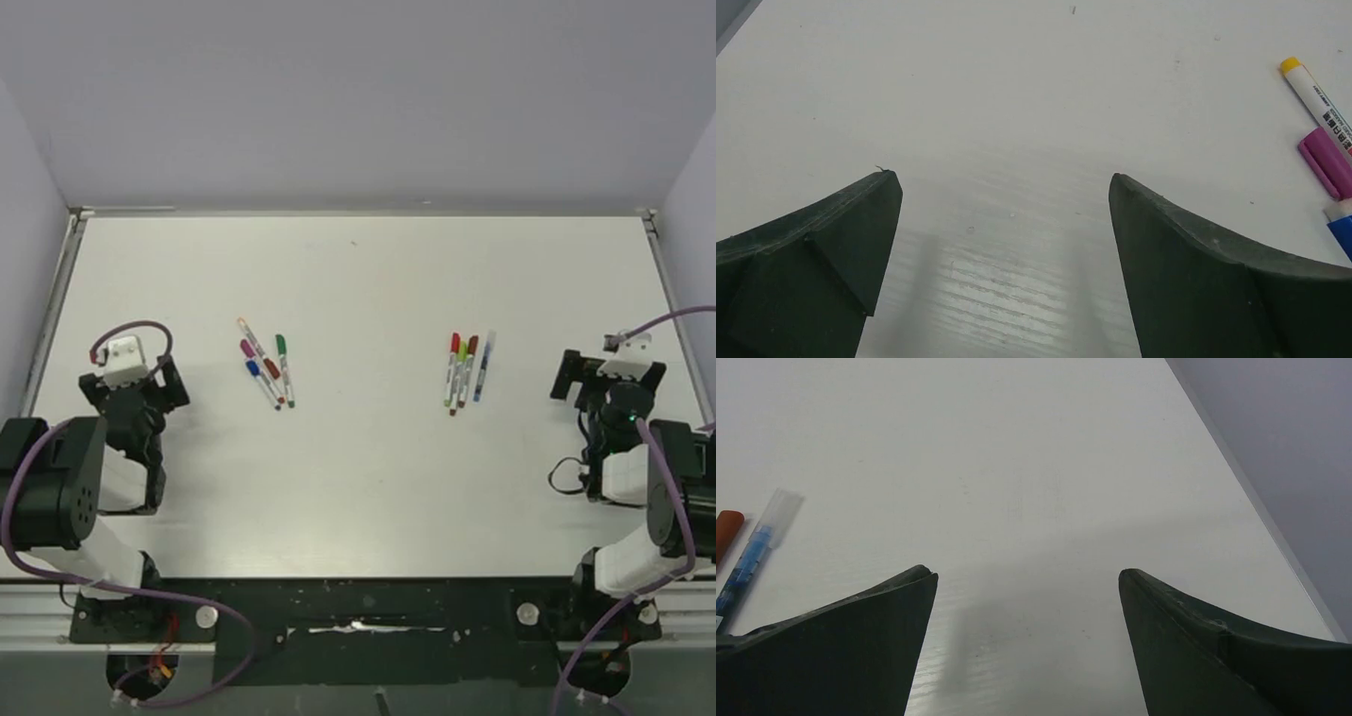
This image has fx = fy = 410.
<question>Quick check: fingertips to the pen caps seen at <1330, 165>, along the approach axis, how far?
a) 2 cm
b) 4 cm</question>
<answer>b</answer>
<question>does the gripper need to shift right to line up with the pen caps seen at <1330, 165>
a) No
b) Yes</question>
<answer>b</answer>
